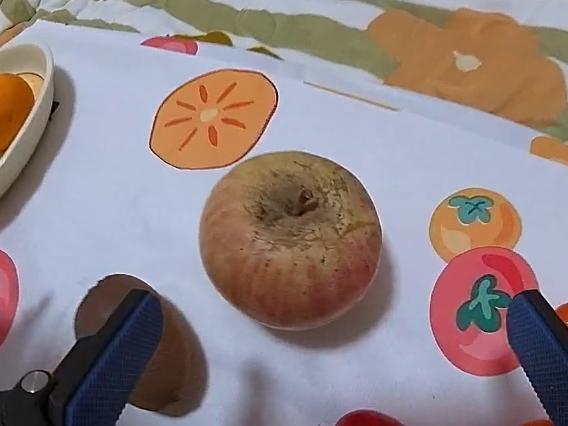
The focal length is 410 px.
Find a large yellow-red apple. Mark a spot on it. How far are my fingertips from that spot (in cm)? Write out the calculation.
Where the fingertips would meet: pixel (334, 289), depth ~ 12.9 cm
Large yellow-red apple: pixel (288, 227), depth ~ 13.5 cm
Ahead = object depth - fingertip depth = 13.5 - 12.9 = 0.6 cm
Right of the fingertips ~ -1.5 cm
Down from the fingertips ~ -2.0 cm
Straight-line distance = sqrt(ahead**2 + right**2 + down**2) = sqrt(0.6**2 + (-1.5)**2 + (-2.0)**2) = 2.6 cm
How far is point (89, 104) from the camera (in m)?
0.267
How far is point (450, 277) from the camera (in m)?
0.182
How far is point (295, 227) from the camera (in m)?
0.135
